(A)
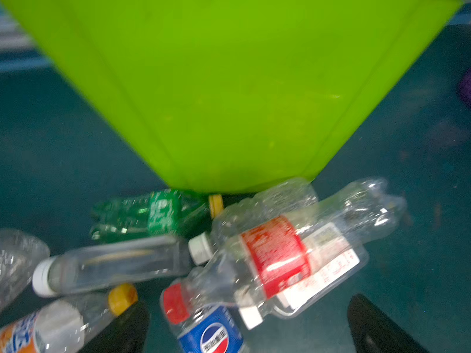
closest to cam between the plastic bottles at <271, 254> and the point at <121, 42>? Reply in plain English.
The point at <121, 42>, by the look of it.
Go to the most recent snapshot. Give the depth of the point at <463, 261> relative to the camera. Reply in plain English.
Roughly 0.250 metres from the viewpoint.
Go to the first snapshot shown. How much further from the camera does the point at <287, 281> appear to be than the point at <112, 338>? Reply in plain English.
Depth difference is 0.091 metres.
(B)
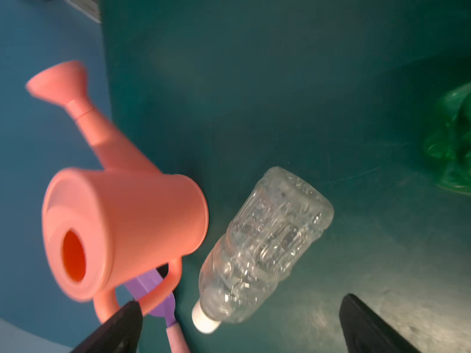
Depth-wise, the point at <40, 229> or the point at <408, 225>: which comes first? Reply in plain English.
The point at <408, 225>, by the look of it.
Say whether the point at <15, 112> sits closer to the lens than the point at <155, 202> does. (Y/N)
N
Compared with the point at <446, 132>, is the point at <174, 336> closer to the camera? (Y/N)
N
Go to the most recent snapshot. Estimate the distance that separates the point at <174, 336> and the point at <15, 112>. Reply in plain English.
Close to 0.328 metres.
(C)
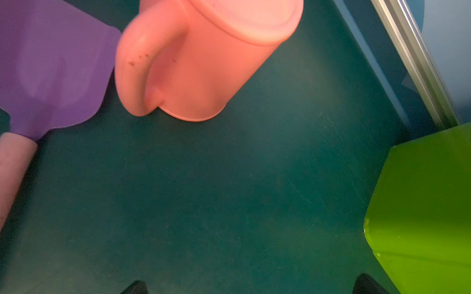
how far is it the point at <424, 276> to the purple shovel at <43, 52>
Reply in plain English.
0.470 metres or so.
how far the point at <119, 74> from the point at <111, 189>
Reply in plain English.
Just about 0.093 metres.
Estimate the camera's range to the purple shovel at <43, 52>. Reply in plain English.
Approximately 0.162 metres.
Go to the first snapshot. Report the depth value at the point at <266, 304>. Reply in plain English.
I'd estimate 0.196 metres.
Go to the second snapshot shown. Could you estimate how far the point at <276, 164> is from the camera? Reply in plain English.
0.191 metres or so.
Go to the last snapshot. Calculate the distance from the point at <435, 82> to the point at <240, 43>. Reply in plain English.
That's roughly 0.406 metres.
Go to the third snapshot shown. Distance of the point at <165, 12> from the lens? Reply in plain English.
The point at <165, 12> sits about 0.107 metres away.
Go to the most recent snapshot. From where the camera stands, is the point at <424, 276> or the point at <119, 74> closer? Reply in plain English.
Pretty sure it's the point at <119, 74>.
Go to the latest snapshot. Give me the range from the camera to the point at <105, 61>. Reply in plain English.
Approximately 0.177 metres.
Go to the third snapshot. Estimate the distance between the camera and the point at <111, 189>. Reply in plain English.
I'd estimate 0.166 metres.
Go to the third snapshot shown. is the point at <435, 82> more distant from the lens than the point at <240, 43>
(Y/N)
Y
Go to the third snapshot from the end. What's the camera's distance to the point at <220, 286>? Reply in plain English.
Approximately 0.160 metres.
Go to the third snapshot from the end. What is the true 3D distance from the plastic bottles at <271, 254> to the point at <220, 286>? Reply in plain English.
approx 0.050 metres
